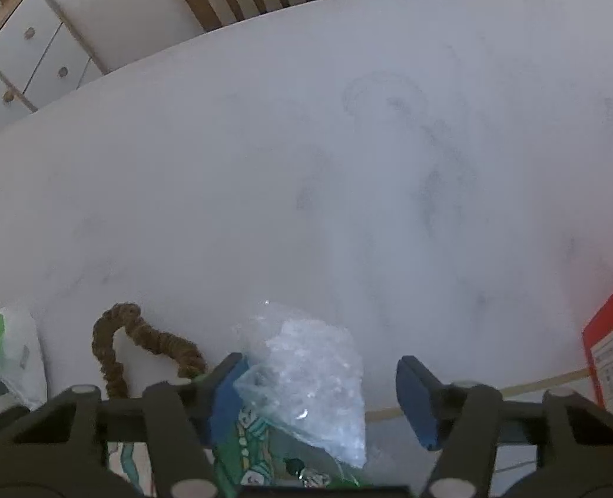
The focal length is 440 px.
**Question:** camera to the surface at (477, 23) distance pls
In meters, please.
**Answer:** 0.26 meters.

**Question:** Looking at this photo, what's the depth of the surface at (105, 344)? In meters, please.
**Answer:** 0.21 meters.

**Question:** Could you tell me how far apart the surface at (105, 344) and the surface at (295, 63) really are? In meters, please.
**Answer:** 0.22 meters.

**Question:** 0.7 meters — is the surface at (295, 63) closer than that to the camera? True or false?
**Answer:** True.

**Question:** What's the straight distance from the surface at (414, 406) over to the surface at (477, 23)? In meters, please.
**Answer:** 0.26 meters.

**Question:** Give the depth of the surface at (186, 455) relative to the camera. In meters, please.
**Answer:** 0.07 meters.

**Question:** distance camera the surface at (414, 406)
In meters, please.
**Answer:** 0.11 meters.

